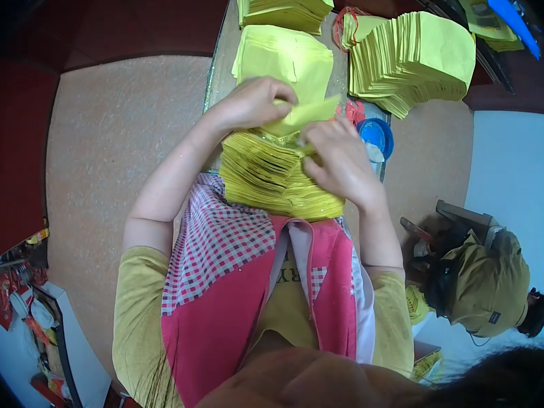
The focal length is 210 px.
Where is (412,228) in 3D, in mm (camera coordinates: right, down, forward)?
(836, 146, 1029)

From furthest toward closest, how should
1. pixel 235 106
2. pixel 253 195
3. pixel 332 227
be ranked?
pixel 253 195, pixel 332 227, pixel 235 106

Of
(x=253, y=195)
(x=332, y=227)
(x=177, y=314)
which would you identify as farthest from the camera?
(x=253, y=195)

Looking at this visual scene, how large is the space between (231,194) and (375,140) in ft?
1.33

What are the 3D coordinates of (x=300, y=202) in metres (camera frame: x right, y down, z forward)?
(0.046, -0.003, 0.341)

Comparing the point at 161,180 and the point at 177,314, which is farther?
the point at 161,180

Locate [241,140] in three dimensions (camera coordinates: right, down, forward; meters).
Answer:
(-0.046, -0.096, 0.303)

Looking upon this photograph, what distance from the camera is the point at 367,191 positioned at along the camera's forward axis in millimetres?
262

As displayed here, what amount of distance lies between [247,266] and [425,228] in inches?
56.59

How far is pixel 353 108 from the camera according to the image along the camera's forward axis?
0.45m

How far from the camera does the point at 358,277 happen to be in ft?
0.84

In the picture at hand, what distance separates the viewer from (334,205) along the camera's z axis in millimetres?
353

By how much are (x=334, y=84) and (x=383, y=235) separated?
35.5 centimetres

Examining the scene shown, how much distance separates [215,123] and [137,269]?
206 millimetres

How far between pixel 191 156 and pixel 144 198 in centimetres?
9.4

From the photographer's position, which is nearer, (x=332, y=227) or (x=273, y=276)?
(x=273, y=276)

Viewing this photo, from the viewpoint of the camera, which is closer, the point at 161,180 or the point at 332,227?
the point at 161,180

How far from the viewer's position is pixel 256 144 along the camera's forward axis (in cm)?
31.0

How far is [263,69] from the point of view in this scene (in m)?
0.31

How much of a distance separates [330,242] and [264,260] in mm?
103

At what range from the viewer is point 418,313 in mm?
1088

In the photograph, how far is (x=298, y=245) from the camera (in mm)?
267

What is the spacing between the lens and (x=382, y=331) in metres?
0.18
